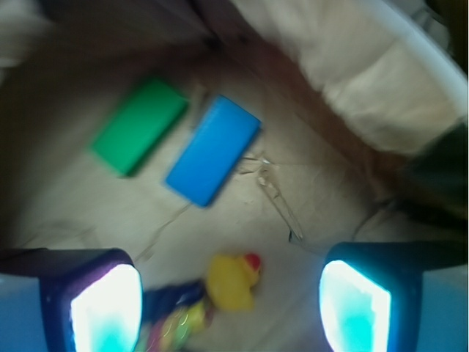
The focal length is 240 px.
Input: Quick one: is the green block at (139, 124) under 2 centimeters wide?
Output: No
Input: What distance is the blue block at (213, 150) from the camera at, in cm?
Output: 13.8
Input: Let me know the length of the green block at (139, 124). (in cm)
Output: 6.1
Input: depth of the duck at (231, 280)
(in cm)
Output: 13.5
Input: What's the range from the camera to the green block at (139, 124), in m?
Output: 0.144
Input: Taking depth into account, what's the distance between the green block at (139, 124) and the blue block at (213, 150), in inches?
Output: 1.9
